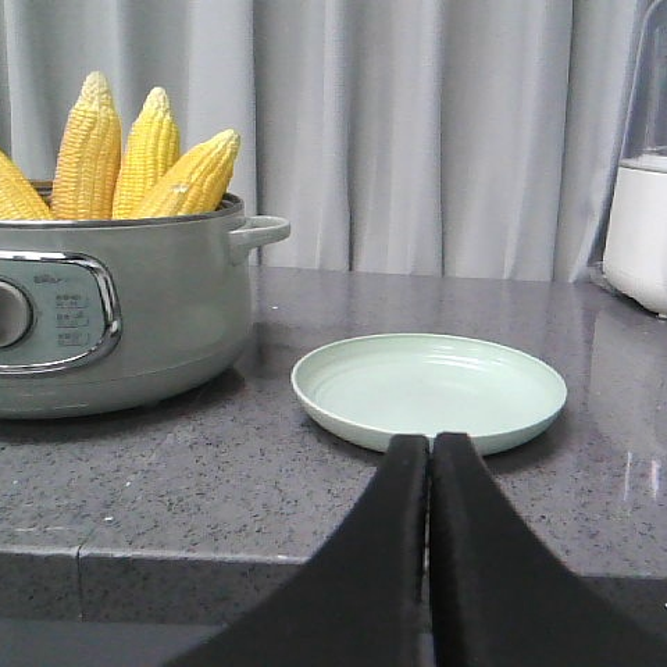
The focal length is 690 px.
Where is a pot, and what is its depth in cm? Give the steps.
Location: (117, 313)
Edges: (128, 220), (149, 401)
Span in the image = sqrt((149 - 128)**2 + (401 - 220)**2) = 182 px
Actual span ~ 12.1 cm
Depth = focal length * actual span / span in the image = 690 * 12.1 / 182 = 45.9 cm
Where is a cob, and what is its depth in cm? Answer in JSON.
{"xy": [14, 200], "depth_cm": 51.5}
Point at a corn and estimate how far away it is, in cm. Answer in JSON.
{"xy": [89, 156], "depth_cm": 56.4}
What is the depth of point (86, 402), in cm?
43.8
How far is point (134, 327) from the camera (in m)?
0.44
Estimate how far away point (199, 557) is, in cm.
33.7
